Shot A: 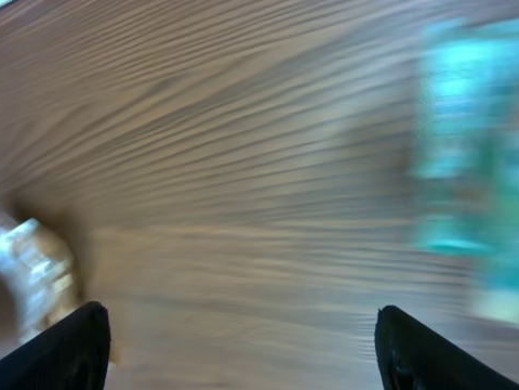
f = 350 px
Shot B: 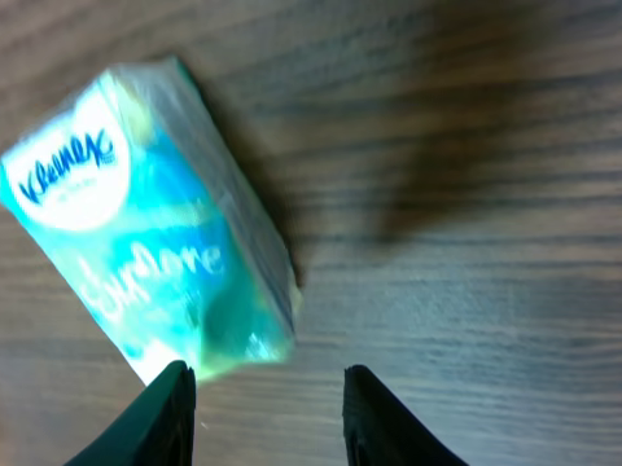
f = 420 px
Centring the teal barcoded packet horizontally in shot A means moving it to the left.
